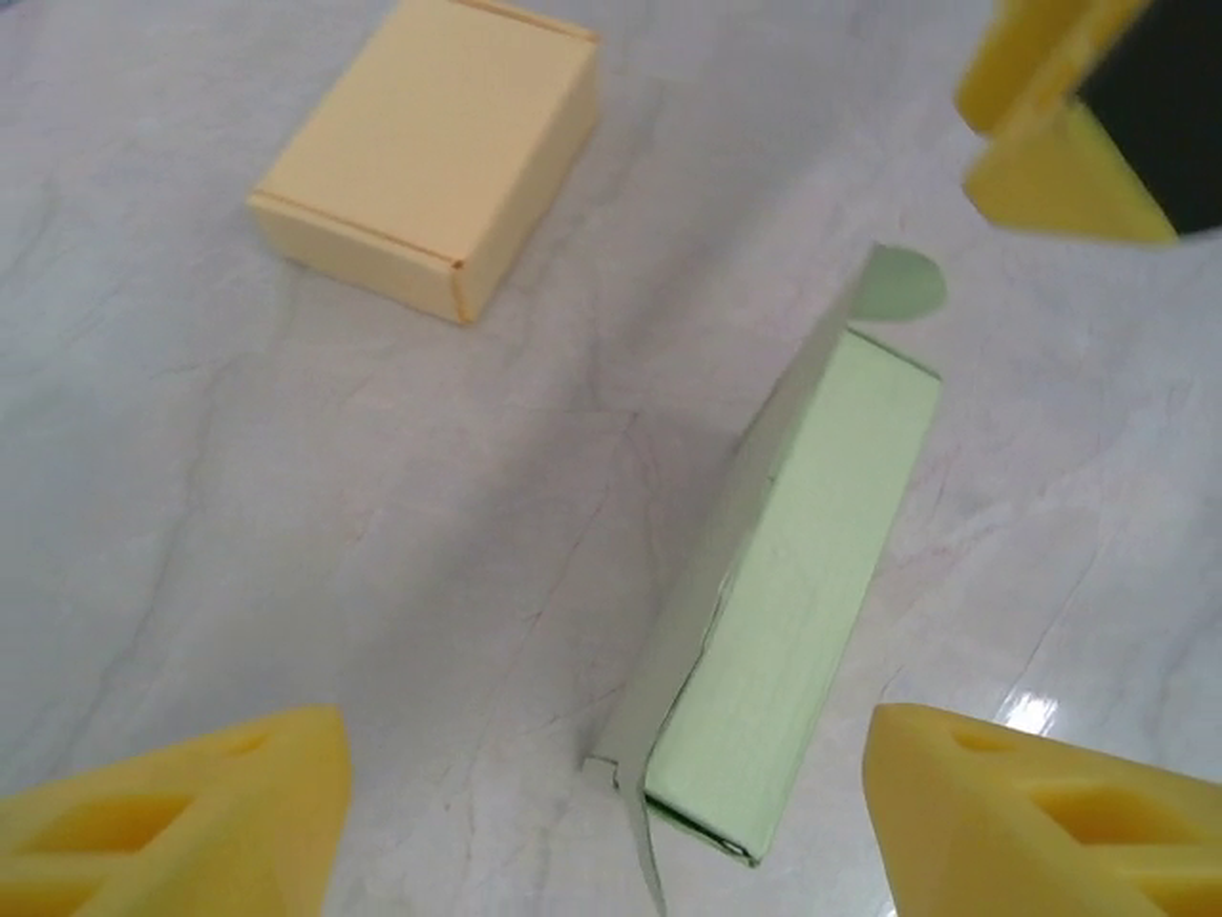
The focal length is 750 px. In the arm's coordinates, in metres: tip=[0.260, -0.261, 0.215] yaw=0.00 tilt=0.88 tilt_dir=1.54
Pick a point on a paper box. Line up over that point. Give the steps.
Paper box: at (707, 736)
Going straight down, the gripper lands at: (590, 779)
Offset right in the picture: about 0.027 m
Offset up in the picture: about 0.007 m
Picture right, in the arm's axes = (cos(yaw), sin(yaw)) = (cos(0.00), sin(0.00)) = (1.000, 0.000)
Picture up, in the arm's axes = (-sin(yaw), cos(yaw)) = (0.000, 1.000)
Move = offset right * picture right + offset up * picture up = 0.027 * (1.000, 0.000) + 0.007 * (0.000, 1.000) = (0.027, 0.007) m
Target = tip + move = (0.260, -0.261) + (0.027, 0.007) = (0.287, -0.254) m
Length of the move = sqrt(0.027^2 + 0.007^2) = 0.028 m
Lined up before moving (within 0.02 m)? 0.028 >= 0.02, so no
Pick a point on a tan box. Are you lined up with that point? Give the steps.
Tan box: at (409, 191)
Going straight down, the gripper lands at: (590, 779)
Offset right in the picture: about -0.077 m
Offset up in the picture: about 0.231 m
Picture right, in the arm's axes = (cos(yaw), sin(yaw)) = (cos(0.00), sin(0.00)) = (1.000, 0.000)
Picture up, in the arm's axes = (-sin(yaw), cos(yaw)) = (0.000, 1.000)
Move = offset right * picture right + offset up * picture up = -0.077 * (1.000, 0.000) + 0.231 * (0.000, 1.000) = (-0.077, 0.231) m
Target = tip + move = (0.260, -0.261) + (-0.077, 0.231) = (0.183, -0.030) m
Length of the move = sqrt((-0.077)^2 + 0.231^2) = 0.243 m
Lined up (within 0.02 m)? 0.243 >= 0.02, so no
